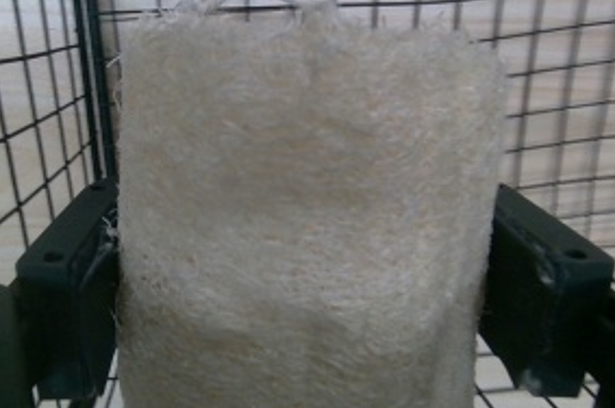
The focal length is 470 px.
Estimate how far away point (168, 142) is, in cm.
6.5
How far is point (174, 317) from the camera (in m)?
0.069
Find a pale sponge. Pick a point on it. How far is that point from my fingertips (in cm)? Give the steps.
Where the fingertips would meet: at (285, 205), depth ≈ 11.4 cm
Pale sponge: at (311, 124), depth ≈ 6.1 cm
Forward = object depth − fingertip depth = 6.1 − 11.4 = -5.3 cm
Right of the fingertips ≈ -0.1 cm
Down from the fingertips ≈ -1.4 cm
Straight-line distance = √(forward² + right² + down²) = √((-5.3)² + (-0.1)² + (-1.4)²) = 5.5 cm
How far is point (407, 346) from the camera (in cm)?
6.6
